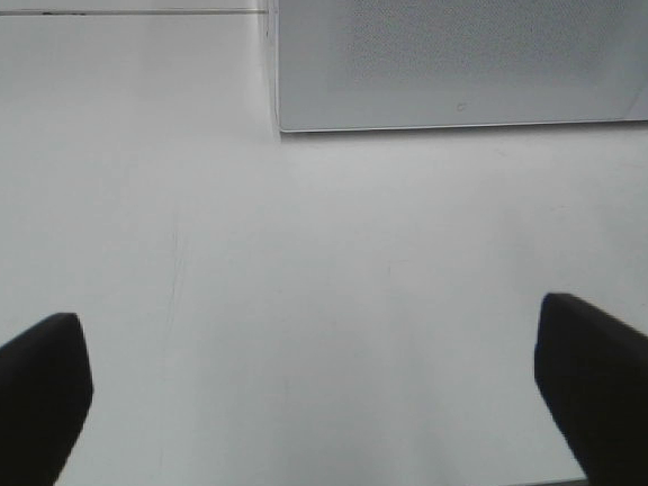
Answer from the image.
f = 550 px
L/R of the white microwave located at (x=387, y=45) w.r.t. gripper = right
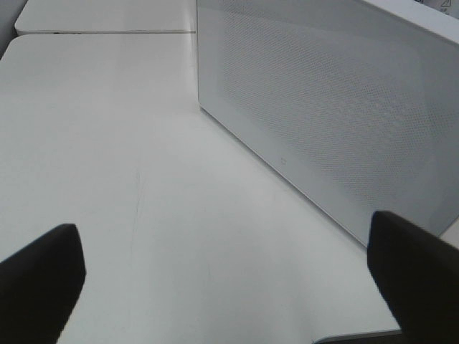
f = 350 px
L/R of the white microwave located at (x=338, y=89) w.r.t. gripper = right
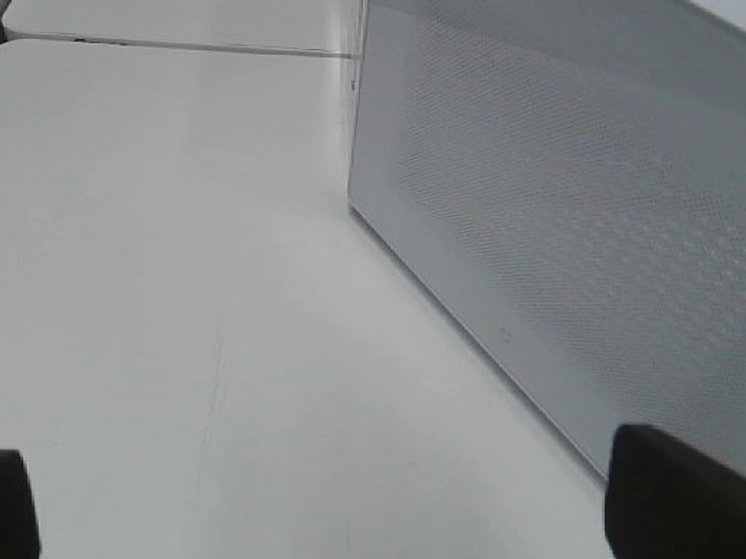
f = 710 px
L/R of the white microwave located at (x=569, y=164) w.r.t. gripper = right
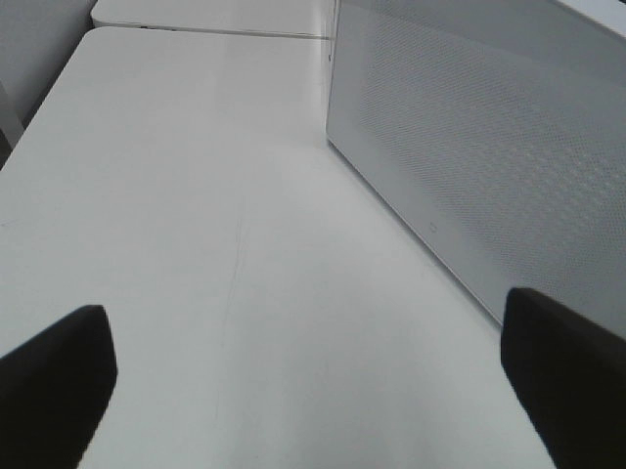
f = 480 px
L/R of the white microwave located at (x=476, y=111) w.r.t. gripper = right
